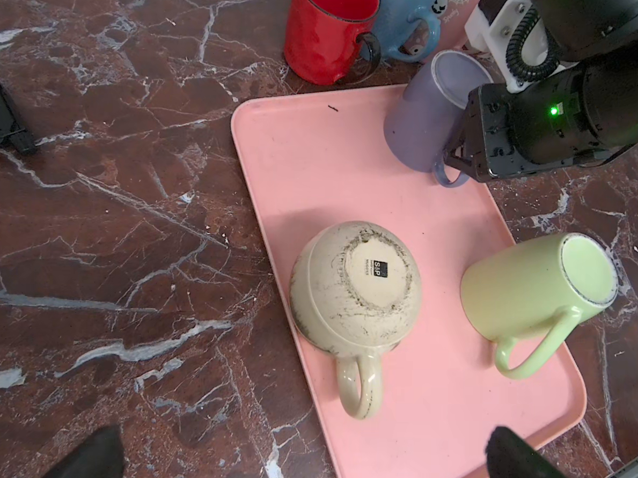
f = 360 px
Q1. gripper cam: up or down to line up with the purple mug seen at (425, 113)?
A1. Up

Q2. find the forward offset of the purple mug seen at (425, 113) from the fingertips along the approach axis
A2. About 30.8cm

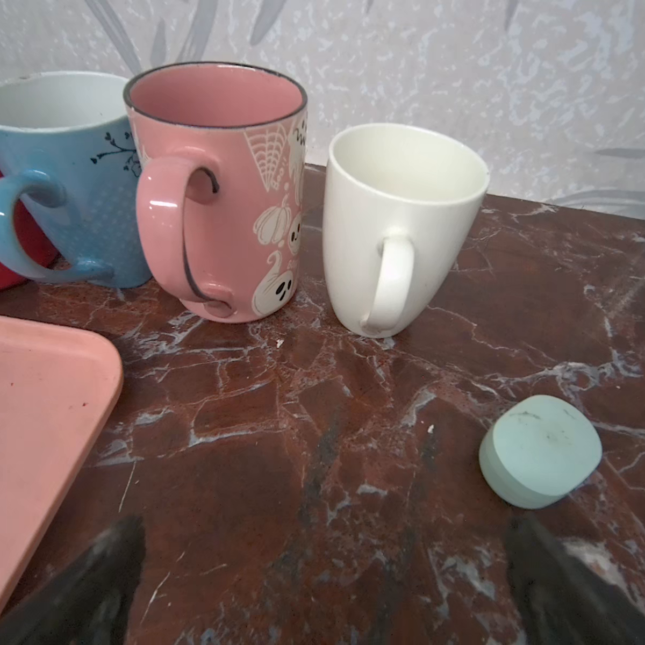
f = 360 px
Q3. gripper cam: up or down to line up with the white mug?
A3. Up

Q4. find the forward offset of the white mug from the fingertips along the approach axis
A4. About 10.3cm

